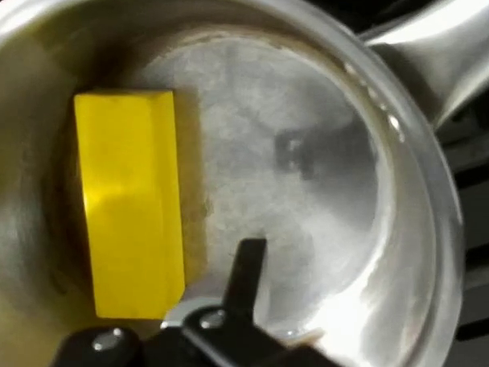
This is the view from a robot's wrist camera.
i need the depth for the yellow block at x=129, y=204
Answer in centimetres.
20.7 centimetres
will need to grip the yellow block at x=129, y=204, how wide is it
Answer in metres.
0.034 metres
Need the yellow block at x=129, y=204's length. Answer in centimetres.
8.3 centimetres
